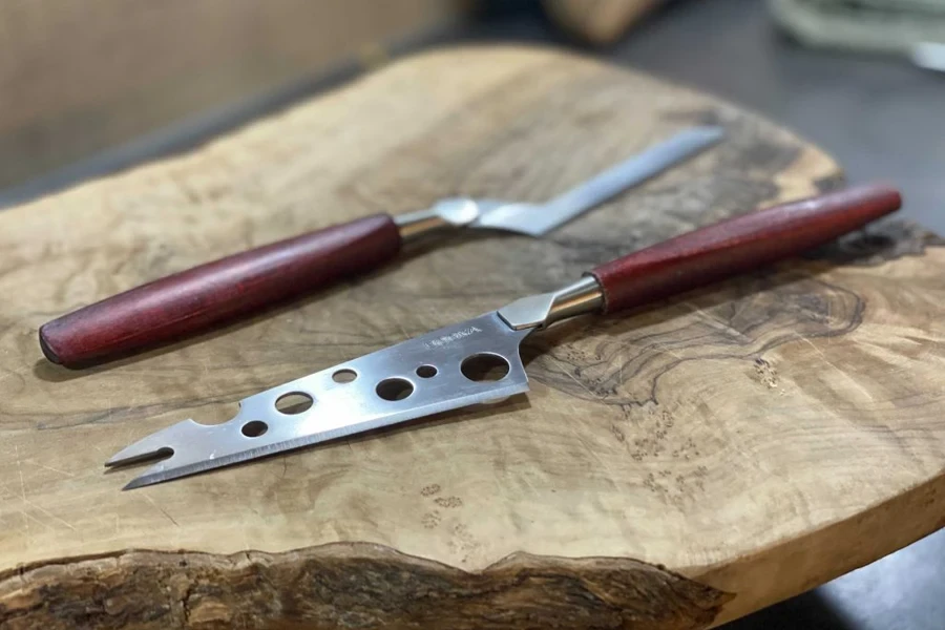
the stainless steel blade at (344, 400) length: 11cm
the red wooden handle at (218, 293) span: 10cm
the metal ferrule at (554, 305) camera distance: 35cm
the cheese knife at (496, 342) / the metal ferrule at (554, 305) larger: the cheese knife
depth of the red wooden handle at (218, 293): 36cm
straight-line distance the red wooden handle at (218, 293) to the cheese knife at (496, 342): 8cm
